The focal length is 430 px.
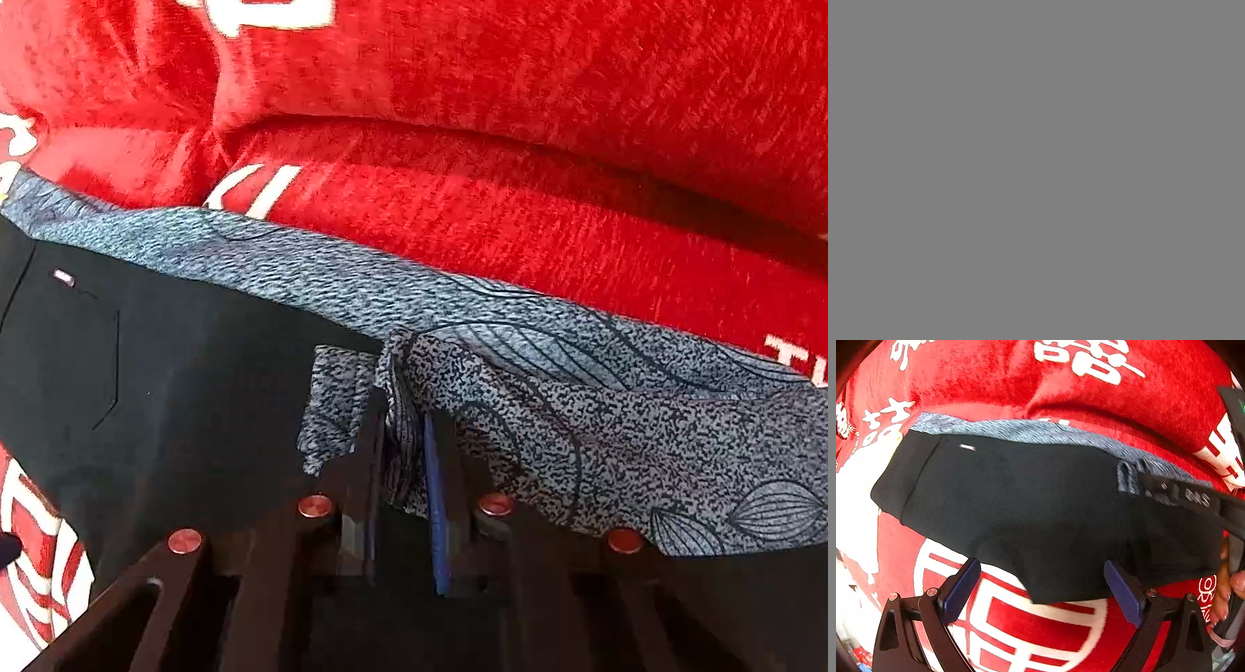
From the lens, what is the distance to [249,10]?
13.1 centimetres

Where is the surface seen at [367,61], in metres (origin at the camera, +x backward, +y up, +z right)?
(-0.139, 0.107, -0.017)

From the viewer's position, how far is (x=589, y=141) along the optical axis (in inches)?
5.64

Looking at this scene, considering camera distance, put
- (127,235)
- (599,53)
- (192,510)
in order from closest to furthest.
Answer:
(599,53) → (192,510) → (127,235)

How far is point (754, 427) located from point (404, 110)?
18.1 centimetres

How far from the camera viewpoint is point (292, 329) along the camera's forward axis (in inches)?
6.27

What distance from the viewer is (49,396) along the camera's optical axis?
0.190 meters

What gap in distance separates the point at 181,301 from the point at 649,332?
20.1 centimetres

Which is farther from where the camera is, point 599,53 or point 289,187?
point 289,187

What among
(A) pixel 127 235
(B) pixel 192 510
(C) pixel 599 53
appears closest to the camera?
(C) pixel 599 53

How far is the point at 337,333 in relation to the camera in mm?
154

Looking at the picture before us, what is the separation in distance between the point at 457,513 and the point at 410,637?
0.078 meters

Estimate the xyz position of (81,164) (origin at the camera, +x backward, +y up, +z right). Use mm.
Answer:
(-273, 154, -304)

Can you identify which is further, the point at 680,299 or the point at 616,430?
the point at 680,299

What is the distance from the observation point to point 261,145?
0.247 metres

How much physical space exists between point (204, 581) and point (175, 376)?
13.6 centimetres

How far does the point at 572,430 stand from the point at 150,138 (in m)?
0.358

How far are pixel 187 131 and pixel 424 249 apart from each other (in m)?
0.226

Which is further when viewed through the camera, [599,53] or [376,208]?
[376,208]

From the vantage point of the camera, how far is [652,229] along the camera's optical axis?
0.173m

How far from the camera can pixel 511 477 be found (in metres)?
0.121

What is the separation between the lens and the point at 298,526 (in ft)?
0.232

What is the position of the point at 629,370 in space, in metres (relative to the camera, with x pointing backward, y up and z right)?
(-0.128, -0.012, 0.072)
